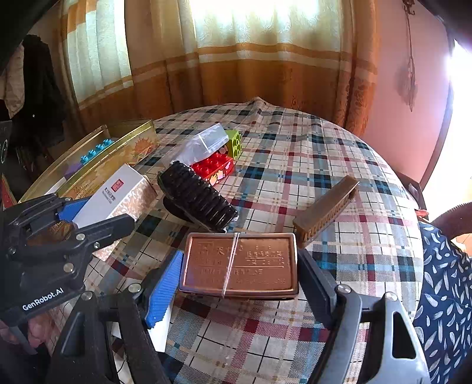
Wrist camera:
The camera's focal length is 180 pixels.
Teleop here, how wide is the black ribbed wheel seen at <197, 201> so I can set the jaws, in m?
0.030 metres, roughly.
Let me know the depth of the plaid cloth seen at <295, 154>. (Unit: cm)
Roughly 23.7 centimetres from the viewpoint.
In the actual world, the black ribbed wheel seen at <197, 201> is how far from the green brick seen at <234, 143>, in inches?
About 4.7 inches.
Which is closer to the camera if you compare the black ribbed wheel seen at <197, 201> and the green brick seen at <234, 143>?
The black ribbed wheel sits closer.
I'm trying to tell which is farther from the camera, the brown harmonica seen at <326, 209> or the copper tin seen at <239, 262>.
The brown harmonica, I'd say.
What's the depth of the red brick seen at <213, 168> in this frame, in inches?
7.7 inches, roughly.
